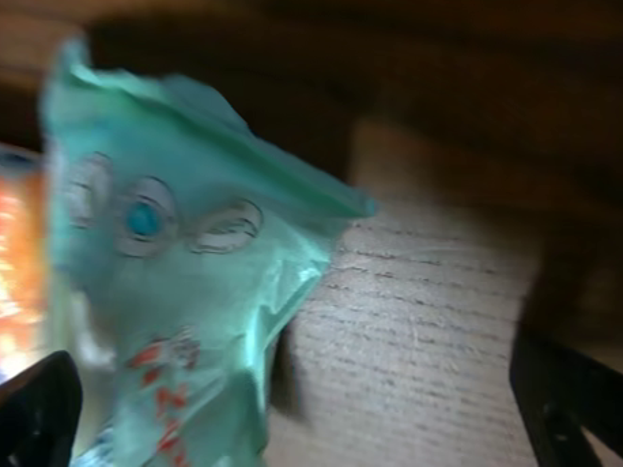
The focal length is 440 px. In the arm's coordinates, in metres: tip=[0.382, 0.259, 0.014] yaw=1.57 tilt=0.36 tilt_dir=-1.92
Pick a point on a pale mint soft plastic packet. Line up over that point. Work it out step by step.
Pale mint soft plastic packet: at (200, 221)
Where the gripper would land: (311, 328)
Error right in the picture ≈ -0.014 m
Error up in the picture ≈ 0.037 m
Picture right, in the arm's axes = (cos(yaw), sin(yaw)) = (cos(1.57), sin(1.57)) = (0.001, 1.000)
Picture up, in the arm's axes = (-sin(yaw), cos(yaw)) = (-1.000, 0.001)
Move = error right × picture right + error up × picture up = -0.014 × (0.001, 1.000) + 0.037 × (-1.000, 0.001) = (-0.037, -0.014) m
New position = tip + move = (0.382, 0.259) + (-0.037, -0.014) = (0.345, 0.245) m
Length of the move = √((-0.037)² + (-0.014)²) = 0.040 m
Already lined up (within 0.02 m)? 0.040 ≥ 0.02, so no
